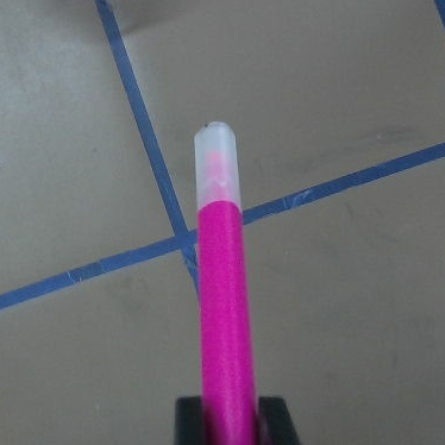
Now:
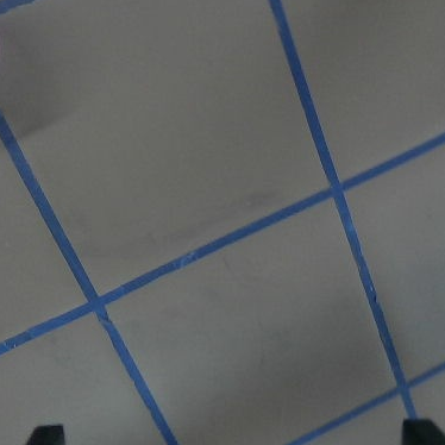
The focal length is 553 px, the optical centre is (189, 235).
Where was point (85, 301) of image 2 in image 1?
[171, 234]
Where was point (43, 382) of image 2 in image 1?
[106, 335]
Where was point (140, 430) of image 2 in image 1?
hidden
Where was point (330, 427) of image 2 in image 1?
out of view
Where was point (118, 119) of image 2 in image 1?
[233, 25]
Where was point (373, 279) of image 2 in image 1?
out of view
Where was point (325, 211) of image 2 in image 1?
out of view
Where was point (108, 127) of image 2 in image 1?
[222, 33]
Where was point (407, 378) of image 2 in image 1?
out of view
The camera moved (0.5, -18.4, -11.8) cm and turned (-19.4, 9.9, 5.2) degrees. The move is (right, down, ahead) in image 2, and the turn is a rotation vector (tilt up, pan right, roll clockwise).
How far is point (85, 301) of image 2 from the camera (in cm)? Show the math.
Match in image 1: (171, 234)
Lens distortion: small
Without the rotation = (171, 234) rotated by (19.4, -9.9, -5.2) degrees = (60, 43)
Disparity in y = 43 - 301 = -258 px
Pixels from centre = 43 - 235 = -192 px
Depth = (focal length * move down - pixels from centre * move ahead) / disparity = (553 * (-18.4) - (-192) * (-11.8)) / (-258) = (-10175.2 - 2265.6) / (-258) = -12440.8 / (-258) = 48.2 cm
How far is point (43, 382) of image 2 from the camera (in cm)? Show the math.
Match in image 1: (106, 335)
Lens distortion: small
Without the rotation = (106, 335) rotated by (19.4, -9.9, -5.2) degrees = (6, 158)
Disparity in y = 158 - 382 = -224 px
Pixels from centre = 158 - 235 = -77 px
Depth = (focal length * move down - pixels from centre * move ahead) / disparity = (553 * (-18.4) - (-77) * (-11.8)) / (-224) = (-10175.2 - 908.6) / (-224) = -11083.8 / (-224) = 49.5 cm
